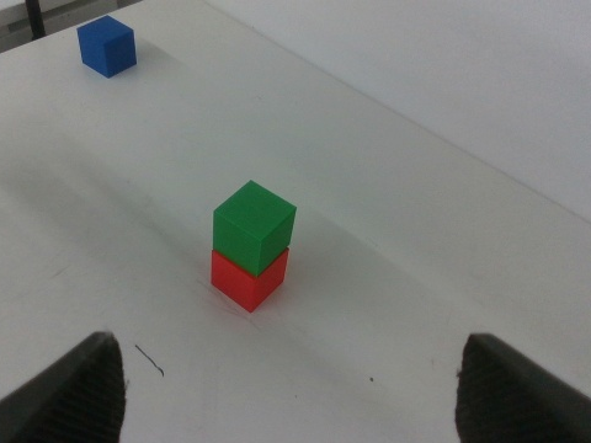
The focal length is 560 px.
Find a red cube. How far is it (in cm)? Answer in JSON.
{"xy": [246, 288], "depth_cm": 48.8}
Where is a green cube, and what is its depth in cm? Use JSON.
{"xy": [255, 215], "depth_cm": 45.3}
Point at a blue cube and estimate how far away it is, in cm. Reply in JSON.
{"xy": [107, 47], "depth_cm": 70.1}
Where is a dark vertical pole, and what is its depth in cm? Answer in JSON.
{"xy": [36, 25], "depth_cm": 86.3}
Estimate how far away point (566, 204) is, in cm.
64.7
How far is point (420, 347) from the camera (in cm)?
50.1
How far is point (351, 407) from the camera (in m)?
0.456
